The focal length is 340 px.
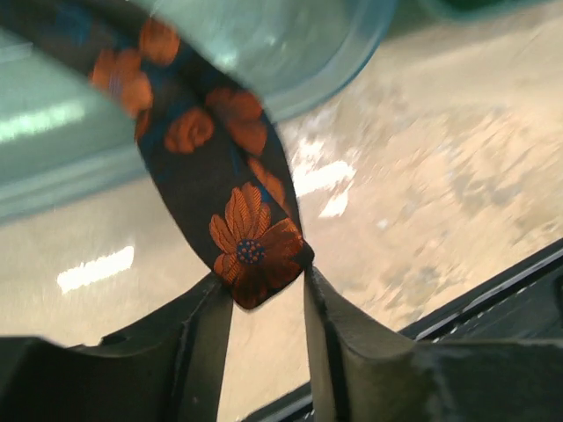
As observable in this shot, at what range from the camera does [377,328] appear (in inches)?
3.14

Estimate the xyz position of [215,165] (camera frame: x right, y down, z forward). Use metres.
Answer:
(-0.028, -0.019, 0.136)

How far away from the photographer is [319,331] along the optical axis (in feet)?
0.27

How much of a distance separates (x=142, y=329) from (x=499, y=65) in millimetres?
337

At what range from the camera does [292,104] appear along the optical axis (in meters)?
0.24

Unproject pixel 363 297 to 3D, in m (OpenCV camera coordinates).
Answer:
(0.066, 0.073, 0.298)

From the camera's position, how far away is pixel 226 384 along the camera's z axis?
273 mm

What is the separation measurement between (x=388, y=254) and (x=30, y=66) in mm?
280

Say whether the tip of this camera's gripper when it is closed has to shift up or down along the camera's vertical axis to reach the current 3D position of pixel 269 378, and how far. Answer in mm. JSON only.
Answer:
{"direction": "down", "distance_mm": 113}

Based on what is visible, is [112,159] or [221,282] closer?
[221,282]

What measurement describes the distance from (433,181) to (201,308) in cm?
25.7

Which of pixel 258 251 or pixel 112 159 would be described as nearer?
pixel 258 251

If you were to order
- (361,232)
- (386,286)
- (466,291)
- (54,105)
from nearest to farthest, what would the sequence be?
(54,105) < (361,232) < (386,286) < (466,291)

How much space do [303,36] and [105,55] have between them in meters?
0.13

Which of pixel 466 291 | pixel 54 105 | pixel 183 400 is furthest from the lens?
pixel 466 291

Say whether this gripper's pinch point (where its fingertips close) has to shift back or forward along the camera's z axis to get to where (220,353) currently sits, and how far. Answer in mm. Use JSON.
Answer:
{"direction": "back", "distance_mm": 35}

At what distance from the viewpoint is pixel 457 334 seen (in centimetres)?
34.2

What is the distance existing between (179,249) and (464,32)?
0.28m

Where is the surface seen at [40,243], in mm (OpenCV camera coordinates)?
(-152, 19, 210)

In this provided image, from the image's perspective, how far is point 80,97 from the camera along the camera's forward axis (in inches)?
7.85

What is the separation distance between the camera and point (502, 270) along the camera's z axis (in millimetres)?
347

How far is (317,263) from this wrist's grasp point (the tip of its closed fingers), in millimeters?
132

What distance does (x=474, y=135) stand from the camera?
29.8 centimetres

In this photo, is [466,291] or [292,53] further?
[466,291]

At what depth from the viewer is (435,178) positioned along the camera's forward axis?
29.4 cm

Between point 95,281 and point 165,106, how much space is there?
0.14 metres

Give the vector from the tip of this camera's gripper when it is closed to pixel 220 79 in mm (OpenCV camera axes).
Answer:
(-23, -88, 12)
